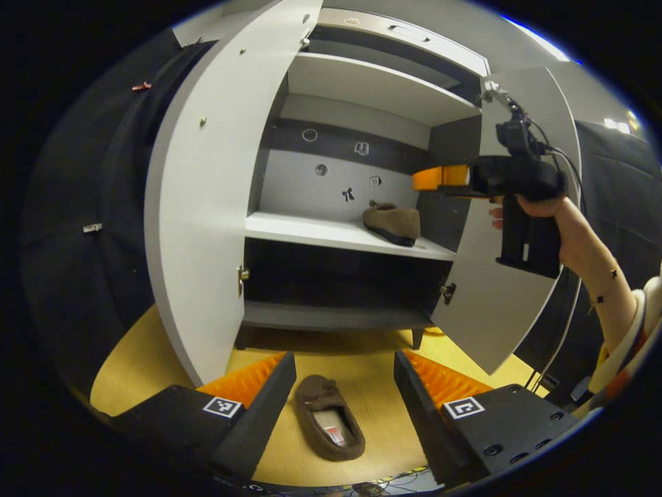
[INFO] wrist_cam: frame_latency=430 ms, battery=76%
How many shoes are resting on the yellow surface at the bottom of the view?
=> Just one
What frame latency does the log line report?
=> 430 ms
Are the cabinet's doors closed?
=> No, the cabinet's doors are standing open.
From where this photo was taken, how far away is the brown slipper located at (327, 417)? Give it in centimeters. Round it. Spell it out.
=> Twenty-eight centimetres.
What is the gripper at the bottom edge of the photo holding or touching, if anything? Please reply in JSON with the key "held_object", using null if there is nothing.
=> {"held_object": null}
